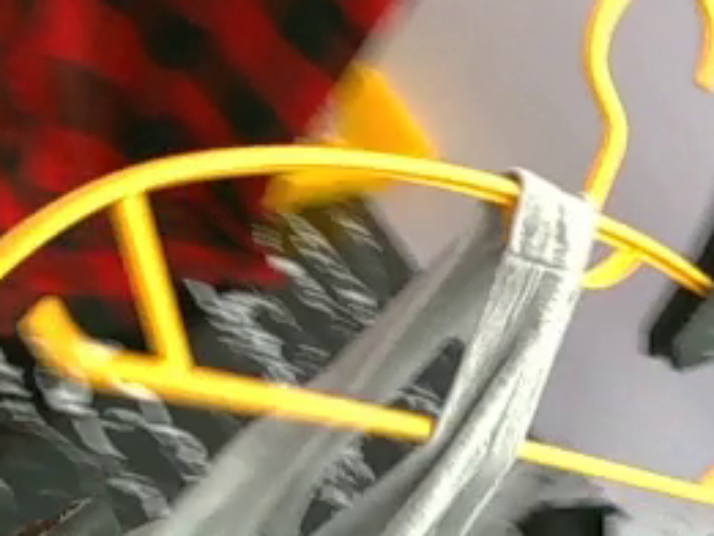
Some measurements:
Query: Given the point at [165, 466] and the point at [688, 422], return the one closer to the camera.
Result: the point at [165, 466]
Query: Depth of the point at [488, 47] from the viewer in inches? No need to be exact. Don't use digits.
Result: thirty-eight inches
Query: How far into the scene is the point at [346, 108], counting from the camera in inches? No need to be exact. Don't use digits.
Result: forty-one inches
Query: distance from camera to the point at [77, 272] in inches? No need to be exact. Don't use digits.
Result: twenty-seven inches
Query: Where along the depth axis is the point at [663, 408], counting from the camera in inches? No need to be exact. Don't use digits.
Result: thirty-seven inches
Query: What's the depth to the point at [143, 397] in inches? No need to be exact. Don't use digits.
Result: twenty-six inches
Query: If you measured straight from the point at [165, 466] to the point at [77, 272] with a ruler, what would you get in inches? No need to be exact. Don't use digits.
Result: five inches
